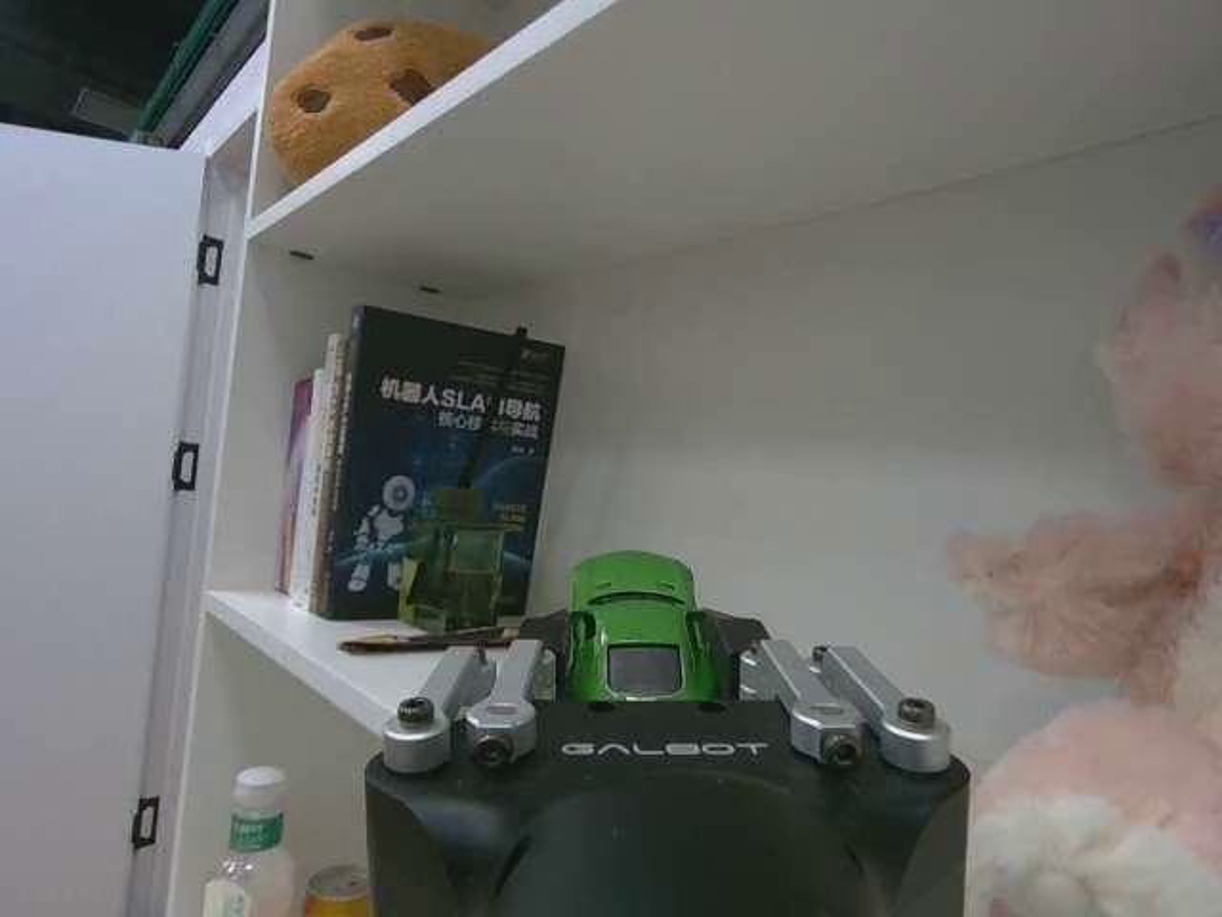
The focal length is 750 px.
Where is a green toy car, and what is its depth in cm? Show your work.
Position in the image: (634, 616)
Opposite edges: (571, 626), (699, 626)
Span in pixels = 699 - 571 = 128 px
True span ≈ 3.4 cm
Depth = focal length × true span / span in pixels = 750 × 3.4 / 128 = 19.9 cm
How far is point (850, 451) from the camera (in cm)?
46.9
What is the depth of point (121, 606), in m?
1.834
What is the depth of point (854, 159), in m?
0.416
